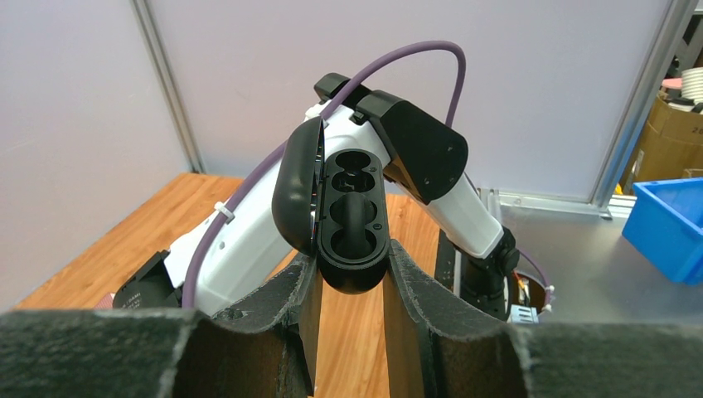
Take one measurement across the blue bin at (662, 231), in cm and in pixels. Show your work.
Actual span ≈ 16.2 cm
Edges: (662, 181), (662, 272)
Span in pixels = 272 − 181 = 91 px
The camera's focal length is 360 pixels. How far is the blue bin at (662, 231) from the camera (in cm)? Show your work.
Distance = focal length × actual span / span in pixels = 360 × 16.2 / 91 = 64.1 cm
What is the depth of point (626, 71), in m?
0.640
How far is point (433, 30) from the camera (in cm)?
68.5
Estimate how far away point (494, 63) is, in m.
0.690
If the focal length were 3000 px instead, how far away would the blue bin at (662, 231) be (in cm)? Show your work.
Distance = focal length × actual span / span in pixels = 3000 × 16.2 / 91 = 534.1 cm
